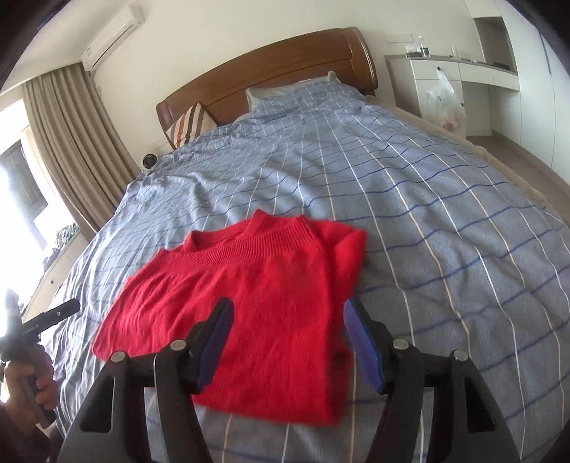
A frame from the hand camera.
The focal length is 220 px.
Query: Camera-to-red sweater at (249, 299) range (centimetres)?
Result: 19.2 cm.
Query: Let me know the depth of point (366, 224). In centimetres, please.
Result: 24.3 cm.
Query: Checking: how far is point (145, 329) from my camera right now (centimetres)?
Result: 20.9 cm.
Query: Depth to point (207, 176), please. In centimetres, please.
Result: 63.4 cm.
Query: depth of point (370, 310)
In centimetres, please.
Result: 17.3 cm.
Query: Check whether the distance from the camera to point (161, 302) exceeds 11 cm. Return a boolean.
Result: True
